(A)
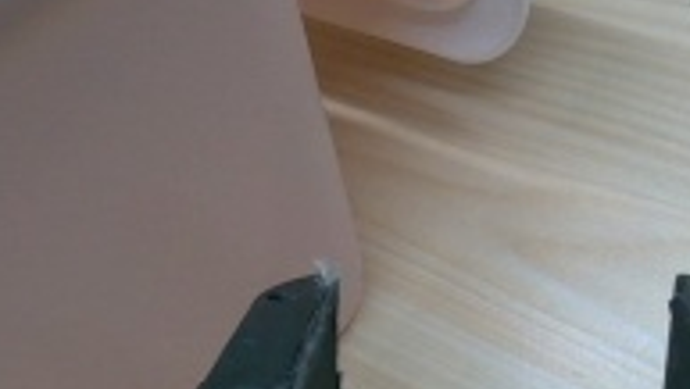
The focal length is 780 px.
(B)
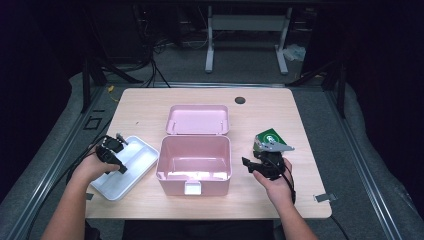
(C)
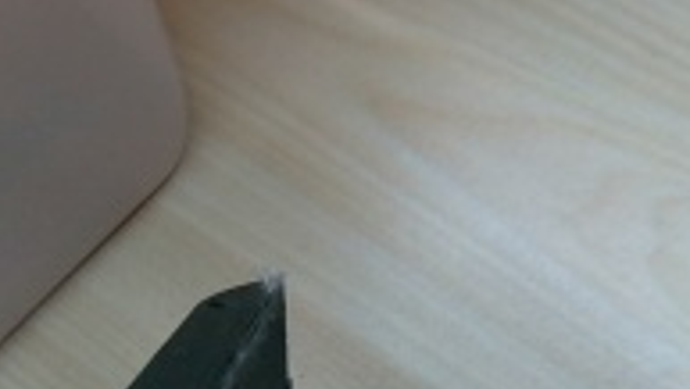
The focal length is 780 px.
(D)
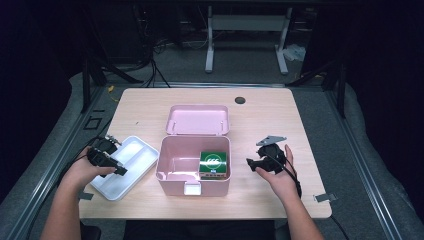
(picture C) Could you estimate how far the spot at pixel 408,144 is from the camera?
19.2 centimetres
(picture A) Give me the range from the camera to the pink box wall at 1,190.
9.2 centimetres
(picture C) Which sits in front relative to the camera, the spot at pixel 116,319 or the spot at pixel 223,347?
the spot at pixel 223,347
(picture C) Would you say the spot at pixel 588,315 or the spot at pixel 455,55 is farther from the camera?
the spot at pixel 455,55
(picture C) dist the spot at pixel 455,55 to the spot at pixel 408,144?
3.1 centimetres
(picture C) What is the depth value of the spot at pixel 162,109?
17.6 centimetres
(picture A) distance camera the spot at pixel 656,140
23.2 centimetres
